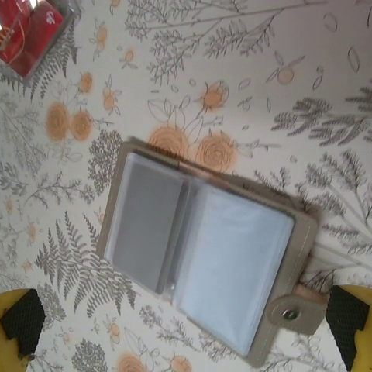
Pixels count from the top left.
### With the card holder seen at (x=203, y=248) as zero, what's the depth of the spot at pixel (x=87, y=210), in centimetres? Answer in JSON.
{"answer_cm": 8.3}

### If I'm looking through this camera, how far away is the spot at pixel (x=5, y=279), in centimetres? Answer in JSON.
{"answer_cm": 38.6}

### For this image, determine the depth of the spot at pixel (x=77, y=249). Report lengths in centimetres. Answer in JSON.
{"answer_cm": 29.4}

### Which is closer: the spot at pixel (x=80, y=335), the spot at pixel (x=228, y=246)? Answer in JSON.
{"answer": "spot at pixel (x=228, y=246)"}

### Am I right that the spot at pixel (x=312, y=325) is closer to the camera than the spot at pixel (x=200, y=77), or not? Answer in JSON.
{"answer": true}

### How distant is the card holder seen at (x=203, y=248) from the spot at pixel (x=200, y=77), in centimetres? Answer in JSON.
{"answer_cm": 11.6}

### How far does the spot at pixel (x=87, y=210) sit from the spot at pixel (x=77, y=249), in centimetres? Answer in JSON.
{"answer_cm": 4.2}

